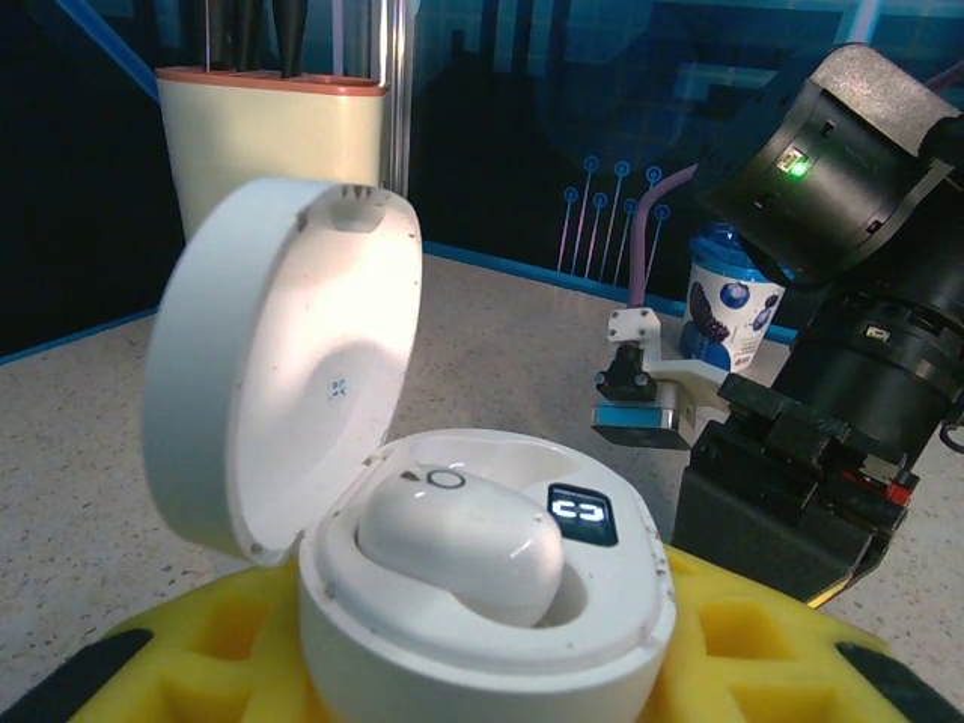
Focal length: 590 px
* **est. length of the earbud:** 2 centimetres
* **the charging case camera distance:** 7 centimetres
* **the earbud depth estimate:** 5 centimetres
